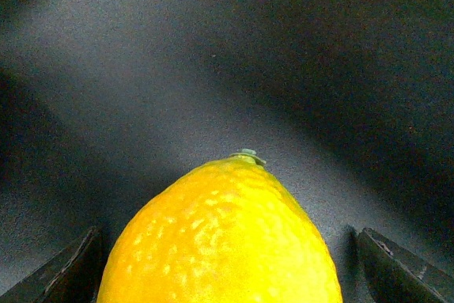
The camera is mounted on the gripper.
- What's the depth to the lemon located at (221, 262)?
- 6 centimetres
